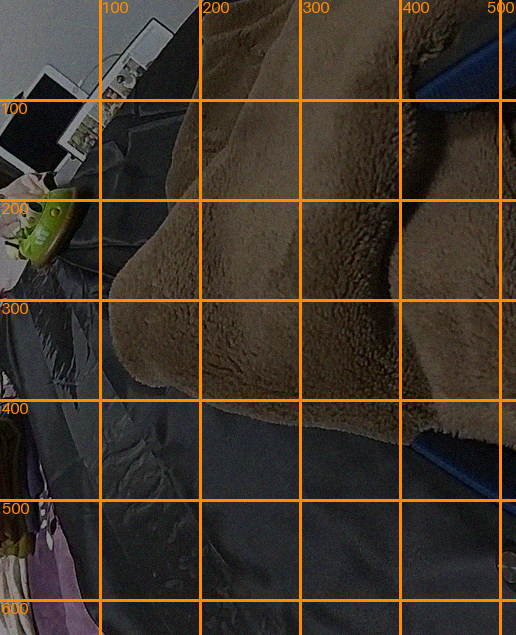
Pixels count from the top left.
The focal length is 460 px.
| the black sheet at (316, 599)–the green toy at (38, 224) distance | 13 inches. |
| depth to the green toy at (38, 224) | 14 inches. |
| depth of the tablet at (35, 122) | 31 inches. |
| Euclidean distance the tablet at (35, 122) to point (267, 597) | 37 inches. |
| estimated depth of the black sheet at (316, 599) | 5 inches. |
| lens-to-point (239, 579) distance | 6 inches. |
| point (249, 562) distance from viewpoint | 6 inches. |
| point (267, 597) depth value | 5 inches. |
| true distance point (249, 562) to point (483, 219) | 5 inches. |
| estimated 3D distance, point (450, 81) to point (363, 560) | 5 inches. |
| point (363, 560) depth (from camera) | 5 inches. |
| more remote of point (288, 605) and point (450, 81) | Point (288, 605). |
